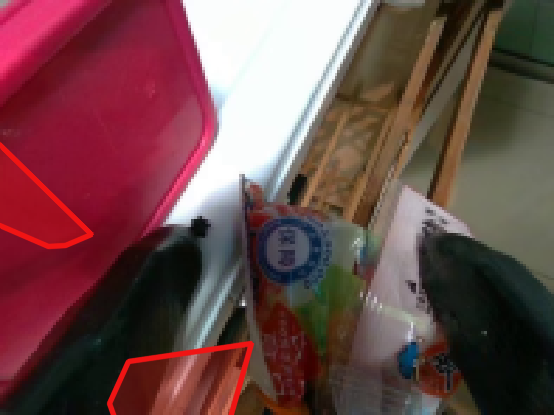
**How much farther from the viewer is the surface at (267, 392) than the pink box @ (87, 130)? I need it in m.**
0.021

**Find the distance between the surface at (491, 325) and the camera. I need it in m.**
0.068

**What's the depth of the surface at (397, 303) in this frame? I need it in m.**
0.095

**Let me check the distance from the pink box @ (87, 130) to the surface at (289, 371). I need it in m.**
0.077

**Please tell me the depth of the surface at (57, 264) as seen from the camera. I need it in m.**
0.077

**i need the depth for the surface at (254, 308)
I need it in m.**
0.098

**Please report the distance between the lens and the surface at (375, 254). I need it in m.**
0.101

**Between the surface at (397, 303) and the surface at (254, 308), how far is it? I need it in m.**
0.039

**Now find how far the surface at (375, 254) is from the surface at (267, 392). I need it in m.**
0.048

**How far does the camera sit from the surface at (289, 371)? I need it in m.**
0.094

